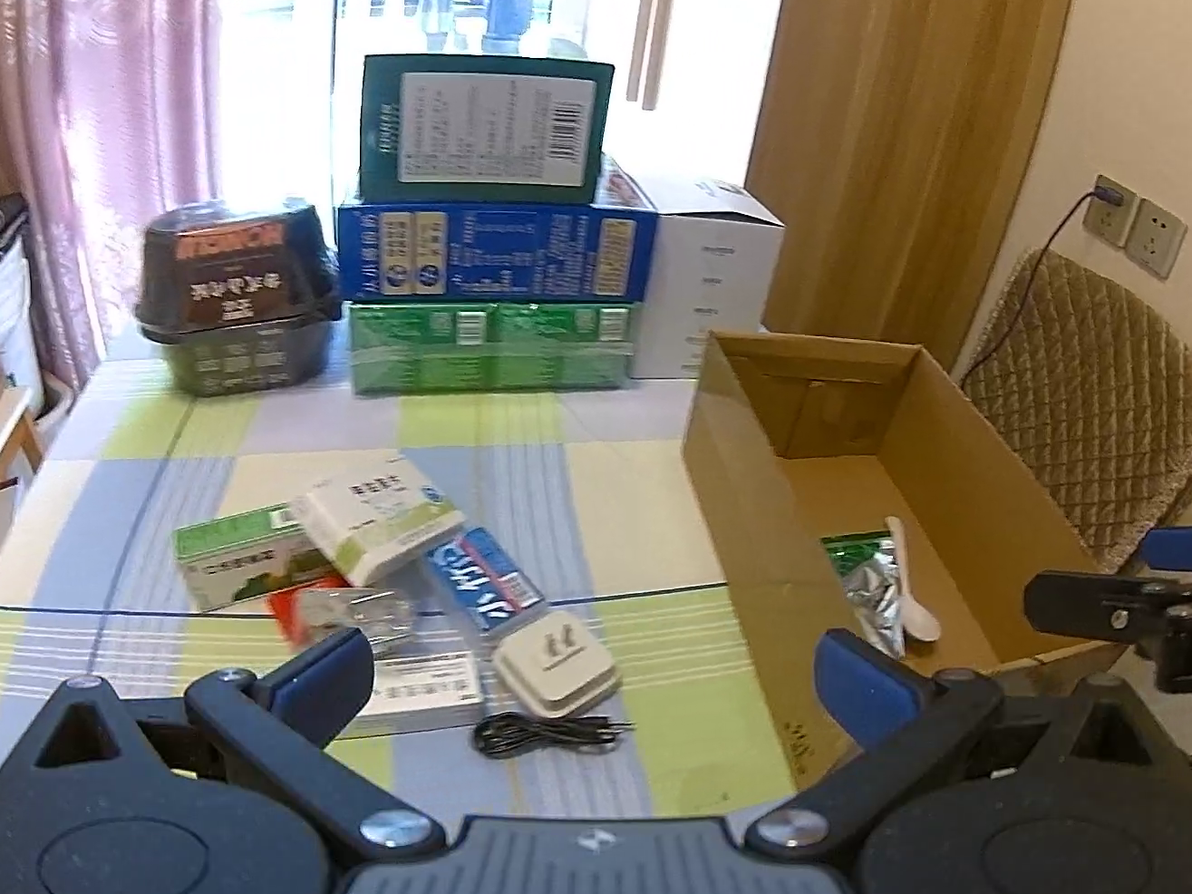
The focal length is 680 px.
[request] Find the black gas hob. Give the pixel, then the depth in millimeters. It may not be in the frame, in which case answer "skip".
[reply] skip
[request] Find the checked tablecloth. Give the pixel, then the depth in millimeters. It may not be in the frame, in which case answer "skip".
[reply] (x=519, y=455), 570mm
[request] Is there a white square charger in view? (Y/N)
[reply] Y
